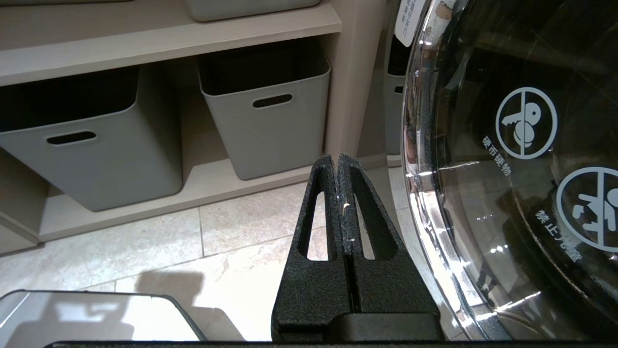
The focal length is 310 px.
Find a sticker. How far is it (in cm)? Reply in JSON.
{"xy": [526, 114], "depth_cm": 22.3}
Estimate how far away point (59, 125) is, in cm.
52.3
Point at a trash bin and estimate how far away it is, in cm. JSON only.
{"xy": [282, 99], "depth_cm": 61.4}
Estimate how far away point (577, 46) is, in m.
0.185
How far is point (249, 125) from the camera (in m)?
0.639
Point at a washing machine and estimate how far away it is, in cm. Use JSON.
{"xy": [509, 168], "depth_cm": 24.5}
